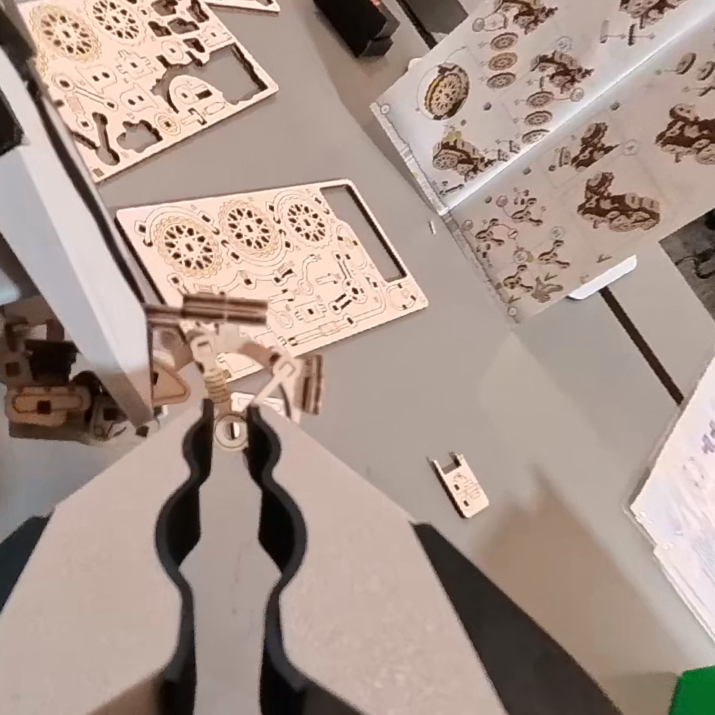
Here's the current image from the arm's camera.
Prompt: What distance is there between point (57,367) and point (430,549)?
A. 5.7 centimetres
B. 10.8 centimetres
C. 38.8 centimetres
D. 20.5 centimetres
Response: B.

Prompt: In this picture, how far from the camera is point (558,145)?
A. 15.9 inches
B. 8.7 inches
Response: A.

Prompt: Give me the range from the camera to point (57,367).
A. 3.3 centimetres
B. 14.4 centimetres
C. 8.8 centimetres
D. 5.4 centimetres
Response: B.

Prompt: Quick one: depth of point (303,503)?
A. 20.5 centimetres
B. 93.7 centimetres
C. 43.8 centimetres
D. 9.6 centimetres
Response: D.

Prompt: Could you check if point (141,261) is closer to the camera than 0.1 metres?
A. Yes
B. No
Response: B.

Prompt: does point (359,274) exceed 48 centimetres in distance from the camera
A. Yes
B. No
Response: B.

